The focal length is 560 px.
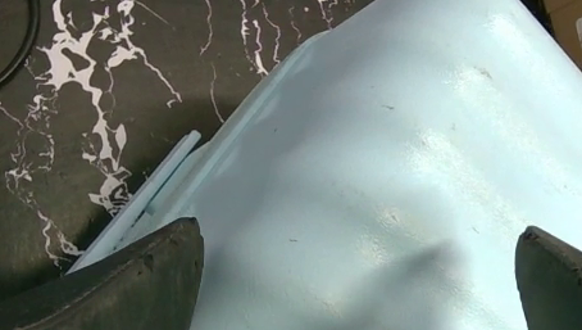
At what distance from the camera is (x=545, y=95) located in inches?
8.04

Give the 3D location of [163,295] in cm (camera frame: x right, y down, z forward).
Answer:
(-2.7, 2.8, 12.4)

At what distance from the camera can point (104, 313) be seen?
9.8cm

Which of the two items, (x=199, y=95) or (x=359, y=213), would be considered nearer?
(x=359, y=213)

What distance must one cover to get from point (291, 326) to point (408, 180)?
56 mm

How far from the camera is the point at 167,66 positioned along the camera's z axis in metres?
0.392

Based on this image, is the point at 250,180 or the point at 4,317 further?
the point at 250,180

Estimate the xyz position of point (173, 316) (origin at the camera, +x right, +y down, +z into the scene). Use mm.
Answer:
(-26, 35, 132)

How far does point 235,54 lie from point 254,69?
0.018 meters

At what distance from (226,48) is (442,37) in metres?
0.242

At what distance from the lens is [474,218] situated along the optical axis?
0.573ft

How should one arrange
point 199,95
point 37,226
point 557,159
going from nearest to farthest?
point 557,159
point 37,226
point 199,95

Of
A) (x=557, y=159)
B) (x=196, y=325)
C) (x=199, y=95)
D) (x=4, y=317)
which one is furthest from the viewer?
(x=199, y=95)

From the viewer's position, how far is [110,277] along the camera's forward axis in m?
0.106

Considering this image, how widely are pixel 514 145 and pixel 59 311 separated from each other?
0.157 meters

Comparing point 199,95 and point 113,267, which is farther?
point 199,95

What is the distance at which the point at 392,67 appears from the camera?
0.622 ft

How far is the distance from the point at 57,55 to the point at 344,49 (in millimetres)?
224

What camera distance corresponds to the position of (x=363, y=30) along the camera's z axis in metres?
0.216

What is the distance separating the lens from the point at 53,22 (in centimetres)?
36.7

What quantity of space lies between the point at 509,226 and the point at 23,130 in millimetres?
289

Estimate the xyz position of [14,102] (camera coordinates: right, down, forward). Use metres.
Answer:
(-0.161, -0.037, 0.351)

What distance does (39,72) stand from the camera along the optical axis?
0.359m
